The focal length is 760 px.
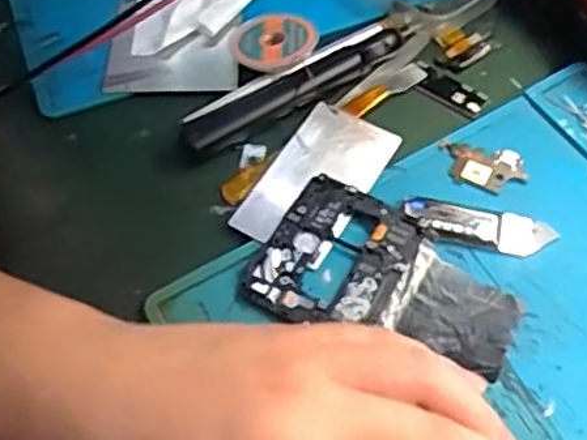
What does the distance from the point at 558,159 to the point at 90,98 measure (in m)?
0.230

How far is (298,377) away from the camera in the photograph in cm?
24.4

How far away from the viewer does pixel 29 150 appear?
1.247ft

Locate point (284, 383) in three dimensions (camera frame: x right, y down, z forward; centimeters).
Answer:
(-0.3, 5.0, 24.1)

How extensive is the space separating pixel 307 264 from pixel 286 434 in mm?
108

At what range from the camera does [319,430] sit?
23.3 cm

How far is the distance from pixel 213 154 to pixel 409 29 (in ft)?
0.405

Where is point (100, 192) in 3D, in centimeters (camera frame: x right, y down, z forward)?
(-9.1, -1.3, 36.7)

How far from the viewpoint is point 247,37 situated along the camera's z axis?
0.381 m

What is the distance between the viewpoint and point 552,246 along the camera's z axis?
326mm

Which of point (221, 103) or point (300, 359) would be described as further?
point (221, 103)

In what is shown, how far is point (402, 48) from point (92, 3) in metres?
0.174

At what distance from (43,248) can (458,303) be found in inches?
7.37

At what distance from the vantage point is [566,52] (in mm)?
375

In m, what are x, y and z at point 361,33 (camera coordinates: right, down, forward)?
(0.035, -0.097, 0.388)

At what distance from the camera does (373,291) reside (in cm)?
31.6

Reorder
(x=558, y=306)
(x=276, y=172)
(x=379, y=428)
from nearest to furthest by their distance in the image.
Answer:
(x=379, y=428), (x=558, y=306), (x=276, y=172)

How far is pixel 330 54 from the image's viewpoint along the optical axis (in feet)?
1.229

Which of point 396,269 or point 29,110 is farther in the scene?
point 29,110

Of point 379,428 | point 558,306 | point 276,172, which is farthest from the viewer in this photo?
point 276,172

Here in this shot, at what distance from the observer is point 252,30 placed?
387mm

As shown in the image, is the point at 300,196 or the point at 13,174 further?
the point at 13,174

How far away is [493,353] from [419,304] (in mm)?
35
